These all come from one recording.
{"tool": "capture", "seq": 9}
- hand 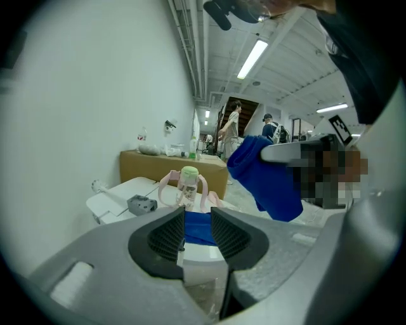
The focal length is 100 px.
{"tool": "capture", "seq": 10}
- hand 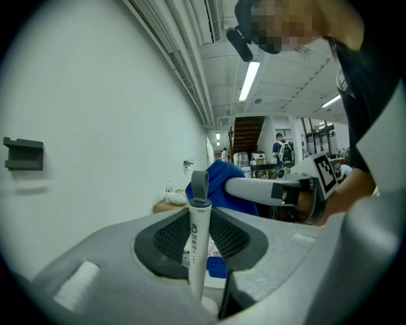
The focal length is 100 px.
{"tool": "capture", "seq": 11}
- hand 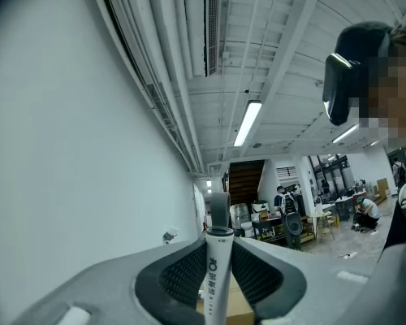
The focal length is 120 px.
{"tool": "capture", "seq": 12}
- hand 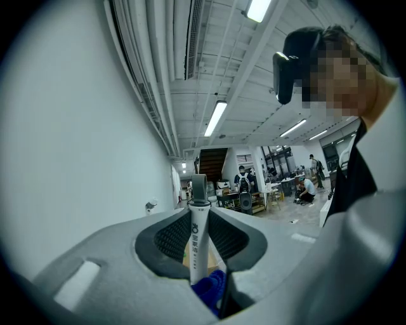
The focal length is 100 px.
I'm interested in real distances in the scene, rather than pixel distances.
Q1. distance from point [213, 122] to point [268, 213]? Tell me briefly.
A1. Estimated: 334.1 cm.

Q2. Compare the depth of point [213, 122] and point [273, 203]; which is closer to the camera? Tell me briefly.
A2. Point [213, 122].

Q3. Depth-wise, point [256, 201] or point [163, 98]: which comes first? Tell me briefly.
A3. Point [163, 98], I think.

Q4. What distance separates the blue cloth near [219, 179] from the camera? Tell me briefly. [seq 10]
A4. Maybe 13.1 cm.

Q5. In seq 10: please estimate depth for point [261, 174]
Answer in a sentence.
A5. It's about 307.4 cm away.

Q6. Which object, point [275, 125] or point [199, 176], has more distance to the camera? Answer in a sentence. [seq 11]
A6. My answer is point [199, 176].

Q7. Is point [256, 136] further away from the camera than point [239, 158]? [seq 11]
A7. no

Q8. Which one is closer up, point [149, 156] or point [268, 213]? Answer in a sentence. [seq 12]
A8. Point [149, 156] is the nearer one.

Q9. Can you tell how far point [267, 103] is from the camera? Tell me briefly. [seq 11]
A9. Maybe 167.5 cm.

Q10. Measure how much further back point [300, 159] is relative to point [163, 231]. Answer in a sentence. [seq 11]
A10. Point [300, 159] is farther by 204.7 cm.

